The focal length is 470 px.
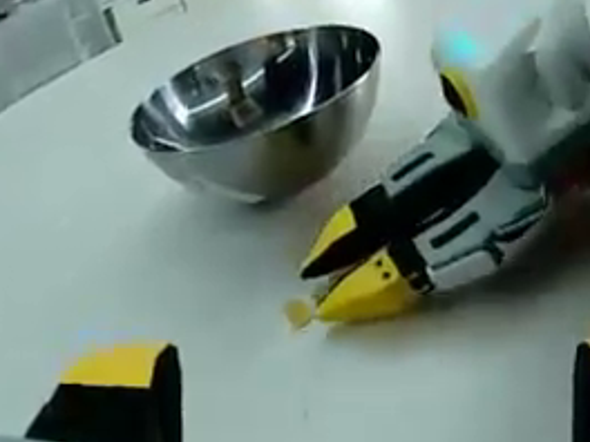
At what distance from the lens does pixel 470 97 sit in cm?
18.6

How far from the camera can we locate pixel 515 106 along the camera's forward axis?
0.575ft

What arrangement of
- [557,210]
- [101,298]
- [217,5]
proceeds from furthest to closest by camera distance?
1. [217,5]
2. [101,298]
3. [557,210]

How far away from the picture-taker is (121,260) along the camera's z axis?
1.223ft

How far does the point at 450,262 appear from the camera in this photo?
216 millimetres

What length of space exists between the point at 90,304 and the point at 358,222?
0.22 metres

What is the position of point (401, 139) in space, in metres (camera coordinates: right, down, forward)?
(0.089, -0.068, 0.387)

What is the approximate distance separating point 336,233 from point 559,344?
0.14m

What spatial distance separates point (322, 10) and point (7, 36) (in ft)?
3.41

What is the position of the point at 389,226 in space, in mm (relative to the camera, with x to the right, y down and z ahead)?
(53, 4, 262)

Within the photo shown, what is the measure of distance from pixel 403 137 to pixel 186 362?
0.825 ft

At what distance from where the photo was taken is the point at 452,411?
0.20m

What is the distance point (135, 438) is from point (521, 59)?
7.13 inches

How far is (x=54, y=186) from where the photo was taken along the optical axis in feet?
1.74

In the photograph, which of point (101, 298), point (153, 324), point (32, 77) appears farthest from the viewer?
point (32, 77)

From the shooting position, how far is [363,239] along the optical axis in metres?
0.27

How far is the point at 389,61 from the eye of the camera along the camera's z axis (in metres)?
0.52

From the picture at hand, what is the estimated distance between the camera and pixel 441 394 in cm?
20.9

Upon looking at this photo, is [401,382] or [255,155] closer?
[401,382]

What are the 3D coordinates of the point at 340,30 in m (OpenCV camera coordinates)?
(0.036, -0.160, 0.375)

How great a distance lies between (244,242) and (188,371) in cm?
11.1

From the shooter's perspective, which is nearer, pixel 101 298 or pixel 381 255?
pixel 381 255

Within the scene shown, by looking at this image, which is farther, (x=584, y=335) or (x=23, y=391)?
(x=23, y=391)
